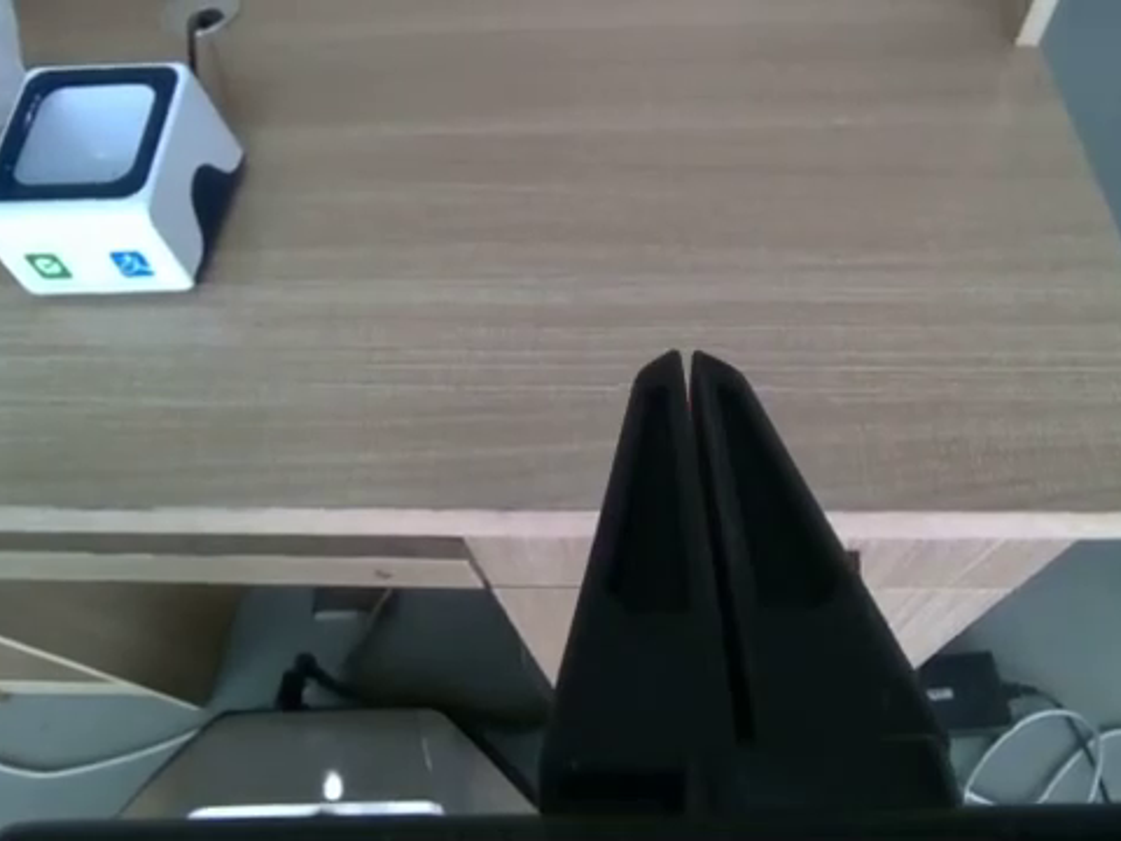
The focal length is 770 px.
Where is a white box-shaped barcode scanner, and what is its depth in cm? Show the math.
Pixel: (117, 164)
Opposite edges: (107, 66), (107, 293)
Span in the image = 293 - 66 = 227 px
Real span ≈ 12.7 cm
Distance = focal length × real span / span in the image = 770 × 12.7 / 227 = 43.1 cm
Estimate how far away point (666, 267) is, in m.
0.427
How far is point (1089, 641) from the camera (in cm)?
104.3
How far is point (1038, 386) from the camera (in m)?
0.380
